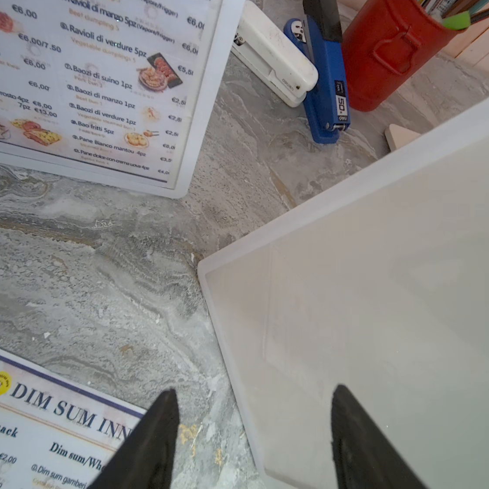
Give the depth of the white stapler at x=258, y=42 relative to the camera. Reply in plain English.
Relative to the camera, the white stapler at x=258, y=42 sits at a depth of 290 millimetres.
